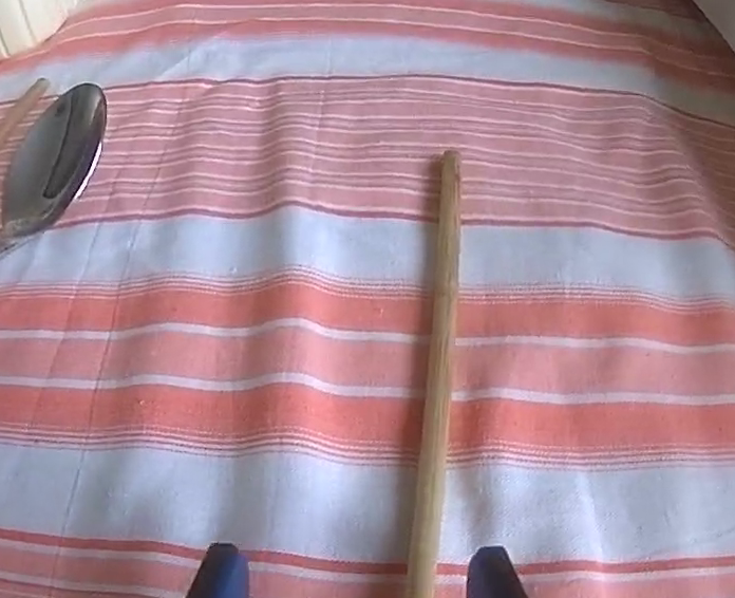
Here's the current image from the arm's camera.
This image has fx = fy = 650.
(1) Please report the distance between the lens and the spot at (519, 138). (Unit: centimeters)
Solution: 23.5 cm
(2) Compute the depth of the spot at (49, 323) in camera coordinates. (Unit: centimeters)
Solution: 18.6 cm
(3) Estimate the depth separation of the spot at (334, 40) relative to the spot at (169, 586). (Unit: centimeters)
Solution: 13.9 cm
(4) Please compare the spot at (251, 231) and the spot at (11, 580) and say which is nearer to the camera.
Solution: the spot at (11, 580)
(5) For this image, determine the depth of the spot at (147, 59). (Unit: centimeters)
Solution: 27.2 cm
